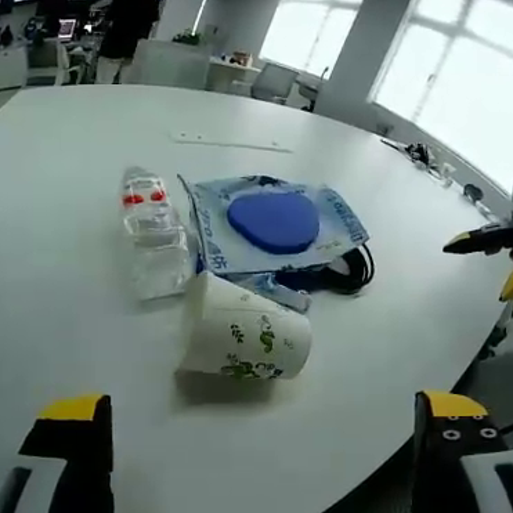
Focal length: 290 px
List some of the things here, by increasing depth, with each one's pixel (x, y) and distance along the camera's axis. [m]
1. white paper cup: [232, 331]; 0.182 m
2. clear plastic bottle: [159, 257]; 0.232 m
3. blue oval object: [273, 223]; 0.296 m
4. black cable: [361, 266]; 0.360 m
5. office chair: [155, 62]; 1.266 m
6. office chair: [274, 83]; 2.733 m

